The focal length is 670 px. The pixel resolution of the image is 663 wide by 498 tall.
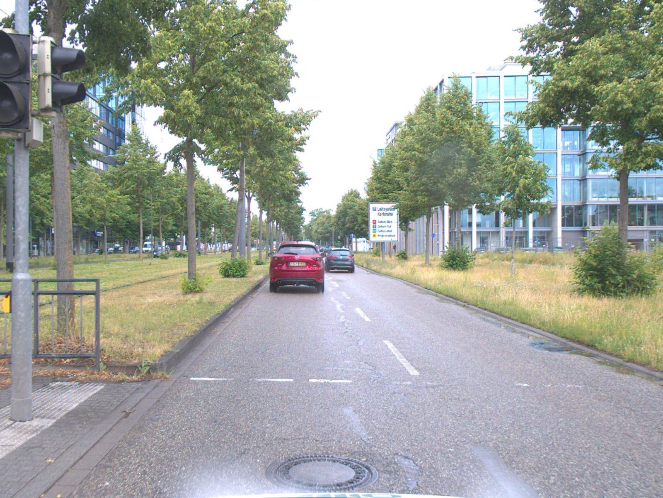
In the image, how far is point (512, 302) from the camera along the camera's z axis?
16.4 metres

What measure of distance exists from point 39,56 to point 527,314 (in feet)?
37.5

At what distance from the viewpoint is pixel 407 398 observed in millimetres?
6914

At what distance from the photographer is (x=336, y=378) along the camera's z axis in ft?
25.7

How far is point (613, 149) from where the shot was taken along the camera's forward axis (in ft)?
62.0

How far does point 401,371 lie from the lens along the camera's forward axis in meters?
8.32

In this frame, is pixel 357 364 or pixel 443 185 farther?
pixel 443 185

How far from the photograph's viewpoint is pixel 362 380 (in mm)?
7680

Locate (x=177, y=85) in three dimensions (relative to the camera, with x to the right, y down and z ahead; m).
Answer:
(-3.74, -3.75, 16.05)

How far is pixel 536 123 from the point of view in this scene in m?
18.1

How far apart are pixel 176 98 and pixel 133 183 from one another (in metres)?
40.5

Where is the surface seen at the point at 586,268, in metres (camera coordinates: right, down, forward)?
(7.38, 0.53, 19.53)

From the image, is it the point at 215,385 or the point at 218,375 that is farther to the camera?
the point at 218,375

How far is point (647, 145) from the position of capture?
52.7ft

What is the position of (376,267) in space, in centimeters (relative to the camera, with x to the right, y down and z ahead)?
(290, 111, 4285)

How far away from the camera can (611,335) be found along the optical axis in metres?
10.5

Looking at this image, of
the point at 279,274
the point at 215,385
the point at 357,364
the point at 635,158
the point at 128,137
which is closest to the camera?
the point at 215,385

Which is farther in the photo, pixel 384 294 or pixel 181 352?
pixel 384 294

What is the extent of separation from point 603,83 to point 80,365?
47.4 feet

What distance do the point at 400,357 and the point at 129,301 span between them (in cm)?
911

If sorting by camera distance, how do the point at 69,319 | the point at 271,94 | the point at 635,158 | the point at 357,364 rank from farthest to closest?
1. the point at 271,94
2. the point at 635,158
3. the point at 357,364
4. the point at 69,319

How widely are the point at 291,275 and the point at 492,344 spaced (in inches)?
428

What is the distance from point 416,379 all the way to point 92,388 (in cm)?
358
